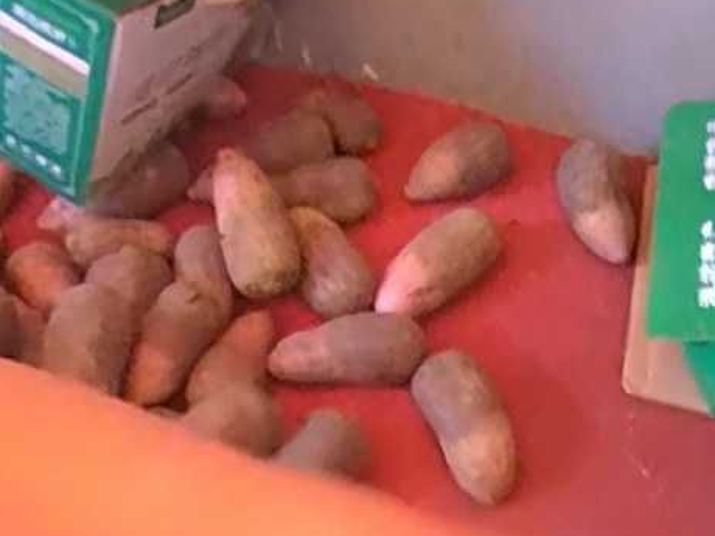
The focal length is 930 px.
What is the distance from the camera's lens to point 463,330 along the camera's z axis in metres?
0.959

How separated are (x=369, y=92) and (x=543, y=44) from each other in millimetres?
230

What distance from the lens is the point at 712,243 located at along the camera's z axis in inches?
35.30

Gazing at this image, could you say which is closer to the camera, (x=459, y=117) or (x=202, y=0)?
(x=202, y=0)

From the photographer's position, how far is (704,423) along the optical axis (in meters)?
0.911

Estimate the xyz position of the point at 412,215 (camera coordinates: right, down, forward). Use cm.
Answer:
(6.5, -6.1, 108.3)

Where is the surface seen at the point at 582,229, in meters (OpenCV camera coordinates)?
(0.251, -0.043, 1.023)

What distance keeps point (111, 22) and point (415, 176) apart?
39.3 cm

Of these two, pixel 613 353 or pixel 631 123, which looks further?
pixel 631 123

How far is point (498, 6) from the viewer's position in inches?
39.81

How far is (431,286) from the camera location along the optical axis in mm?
958

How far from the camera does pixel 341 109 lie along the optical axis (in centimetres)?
116.7

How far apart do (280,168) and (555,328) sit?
35.9cm

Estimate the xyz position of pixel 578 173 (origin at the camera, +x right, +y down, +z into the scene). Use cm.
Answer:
(24.9, -10.7, 103.3)

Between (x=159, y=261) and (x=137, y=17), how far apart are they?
27.0cm

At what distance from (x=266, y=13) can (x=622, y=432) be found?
0.637m

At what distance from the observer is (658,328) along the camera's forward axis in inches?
33.81

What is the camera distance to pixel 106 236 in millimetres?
993

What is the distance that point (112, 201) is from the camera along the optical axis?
1.031 m

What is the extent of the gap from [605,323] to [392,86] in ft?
1.315

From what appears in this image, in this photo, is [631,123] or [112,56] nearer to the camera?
[112,56]

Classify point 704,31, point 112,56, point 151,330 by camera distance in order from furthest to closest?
point 704,31 → point 151,330 → point 112,56

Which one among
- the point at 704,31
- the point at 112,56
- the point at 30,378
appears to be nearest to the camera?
the point at 30,378
